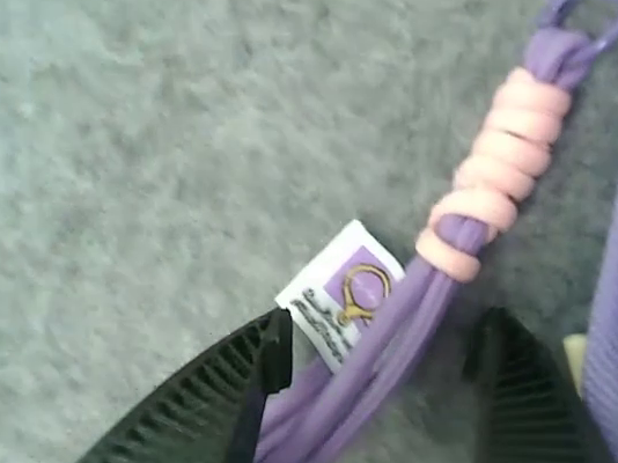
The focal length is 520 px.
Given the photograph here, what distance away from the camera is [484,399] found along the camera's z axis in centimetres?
9.7

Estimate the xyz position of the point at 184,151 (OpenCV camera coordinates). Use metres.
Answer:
(-0.033, -0.021, 0.140)

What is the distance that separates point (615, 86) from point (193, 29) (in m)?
0.104

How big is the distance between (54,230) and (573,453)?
135 mm

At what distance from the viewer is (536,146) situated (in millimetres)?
117

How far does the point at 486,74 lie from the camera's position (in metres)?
0.123

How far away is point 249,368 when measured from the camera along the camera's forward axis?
0.104m

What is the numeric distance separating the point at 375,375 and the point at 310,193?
0.154 feet

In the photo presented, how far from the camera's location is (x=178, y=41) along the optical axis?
0.461 ft

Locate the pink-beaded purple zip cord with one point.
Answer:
(484, 197)

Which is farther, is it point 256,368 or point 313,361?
point 313,361

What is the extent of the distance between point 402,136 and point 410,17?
0.093ft

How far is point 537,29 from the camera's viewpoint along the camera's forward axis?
0.120 m

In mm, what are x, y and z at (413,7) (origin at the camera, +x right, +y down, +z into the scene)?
(25, -54, 127)

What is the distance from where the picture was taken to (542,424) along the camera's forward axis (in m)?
0.089

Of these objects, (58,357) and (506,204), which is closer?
(506,204)

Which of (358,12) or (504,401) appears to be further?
(358,12)

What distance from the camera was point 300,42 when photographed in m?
0.133
